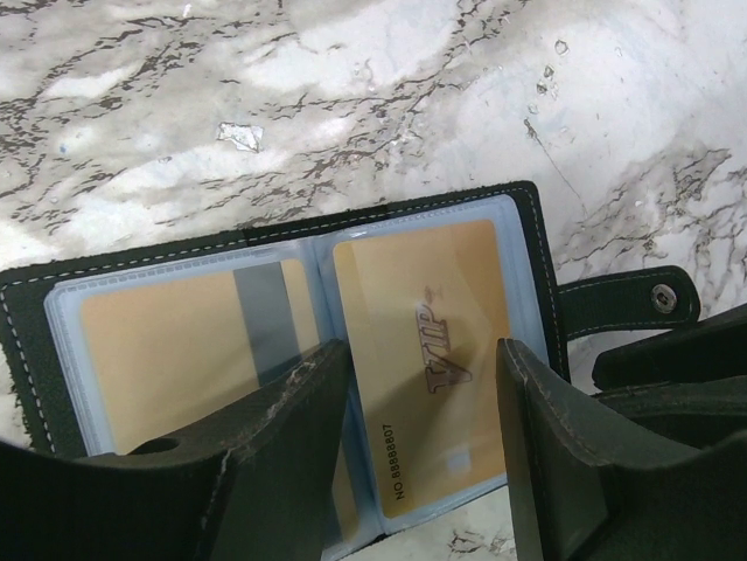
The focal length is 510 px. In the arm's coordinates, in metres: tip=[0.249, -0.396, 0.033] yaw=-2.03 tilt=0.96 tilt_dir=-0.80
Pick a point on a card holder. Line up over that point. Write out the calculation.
Card holder: at (174, 316)
Where the gripper would land: (417, 348)
Gap right in the picture ≈ -0.066 m
Gap up in the picture ≈ 0.011 m
Picture right, in the arm's axes = (cos(yaw), sin(yaw)) = (cos(-2.03), sin(-2.03)) = (-0.443, -0.896)
Picture up, in the arm's axes = (-sin(yaw), cos(yaw)) = (0.896, -0.443)
Move = gap right * picture right + gap up * picture up = -0.066 * (-0.443, -0.896) + 0.011 * (0.896, -0.443) = (0.039, 0.054) m
Goal = tip + move = (0.249, -0.396) + (0.039, 0.054) = (0.288, -0.342) m
Distance to move = sqrt(0.039^2 + 0.054^2) = 0.067 m
Lined up before moving (within 0.02 m)? 0.067 >= 0.02, so no
